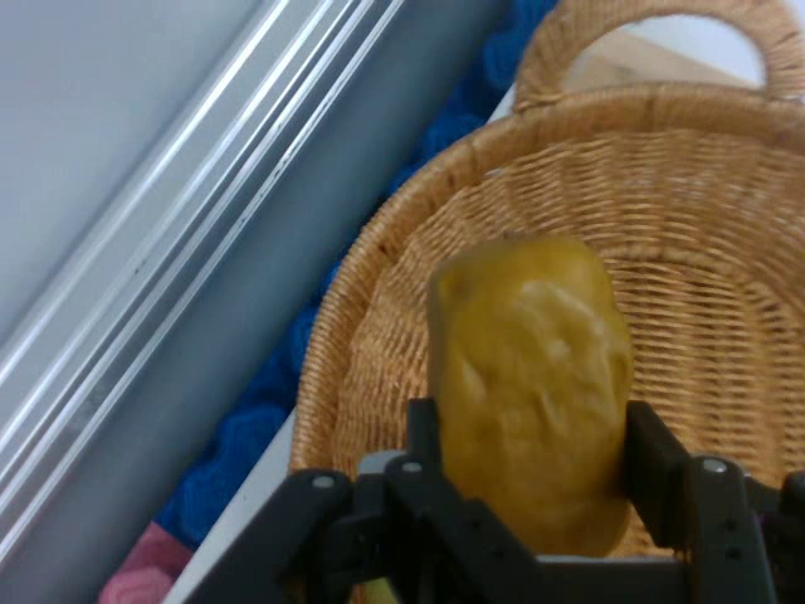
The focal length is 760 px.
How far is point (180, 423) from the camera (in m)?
0.600
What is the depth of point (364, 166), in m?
0.636
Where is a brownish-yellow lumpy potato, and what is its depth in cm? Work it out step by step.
Position in the image: (531, 391)
Edge pixels: (429, 394), (627, 397)
Size in pixels = sqrt((627 - 429)^2 + (397 - 394)^2) = 198 px
Physical size ≈ 4.3 cm
Depth = focal length * physical size / size in pixels = 760 * 4.3 / 198 = 16.5 cm
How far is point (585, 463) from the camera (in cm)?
16.1
